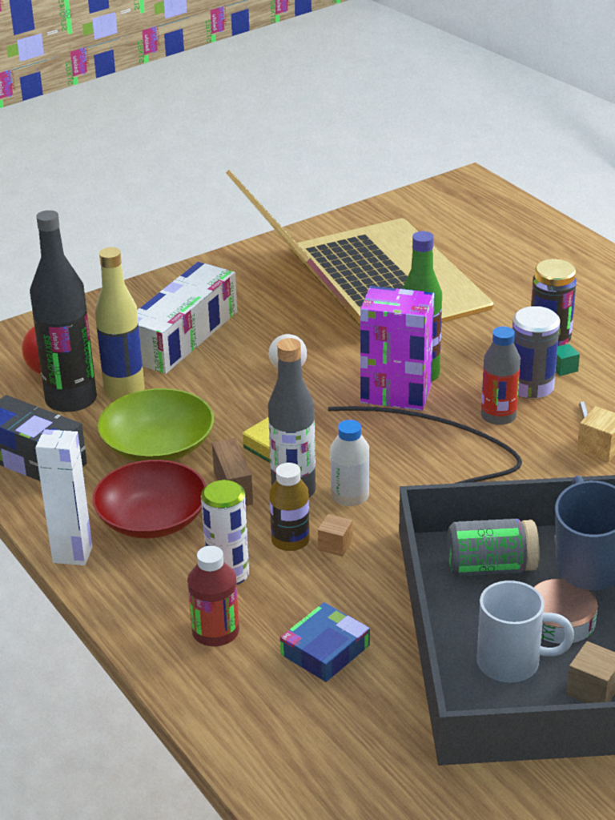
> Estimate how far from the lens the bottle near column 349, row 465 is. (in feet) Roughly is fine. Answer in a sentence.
The estimated depth of the bottle near column 349, row 465 from the camera is 7 feet.
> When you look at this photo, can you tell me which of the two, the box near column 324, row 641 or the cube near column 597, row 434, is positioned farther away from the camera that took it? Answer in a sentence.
Comparing how far the box near column 324, row 641 and the cube near column 597, row 434 are from the camera, the farther is the cube.
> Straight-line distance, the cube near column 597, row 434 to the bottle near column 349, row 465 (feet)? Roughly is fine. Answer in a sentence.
The real-world distance between the cube near column 597, row 434 and the bottle near column 349, row 465 is approximately 1 foot.
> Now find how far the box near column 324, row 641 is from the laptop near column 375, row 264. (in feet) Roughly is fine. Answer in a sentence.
The distance separating the laptop near column 375, row 264 and the box near column 324, row 641 is roughly 3 feet.
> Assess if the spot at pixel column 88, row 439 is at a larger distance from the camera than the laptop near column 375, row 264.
no
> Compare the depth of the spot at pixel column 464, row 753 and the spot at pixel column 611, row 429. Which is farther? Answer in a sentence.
In terms of distance to the camera, between the spot at pixel column 464, row 753 and the spot at pixel column 611, row 429 the larger belongs to the spot at pixel column 611, row 429.
